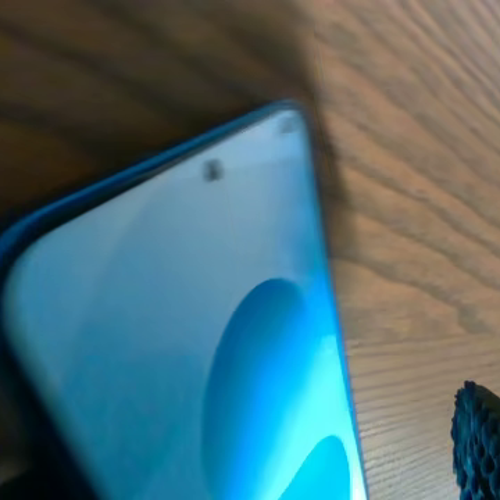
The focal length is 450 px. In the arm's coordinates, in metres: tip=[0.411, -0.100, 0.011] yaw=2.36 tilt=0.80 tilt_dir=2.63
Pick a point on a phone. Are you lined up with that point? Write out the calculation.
Phone: pixel (149, 318)
Going straight down, the gripper lands at: (283, 392)
Offset right in the picture ~ -0.030 m
Offset up in the picture ~ 0.027 m
Picture right, in the arm's axes = (cos(yaw), sin(yaw)) = (cos(2.36), sin(2.36)) = (-0.710, 0.704)
Picture up, in the arm's axes = (-sin(yaw), cos(yaw)) = (-0.704, -0.710)
Move = offset right * picture right + offset up * picture up = -0.030 * (-0.710, 0.704) + 0.027 * (-0.704, -0.710) = (0.002, -0.040) m
Goal = tip + move = (0.411, -0.100) + (0.002, -0.040) = (0.413, -0.140) m
Distance to move = sqrt(0.002**2 + (-0.040)**2) = 0.040 m
Lined up (within 0.02 m)? 0.040 >= 0.02, so no
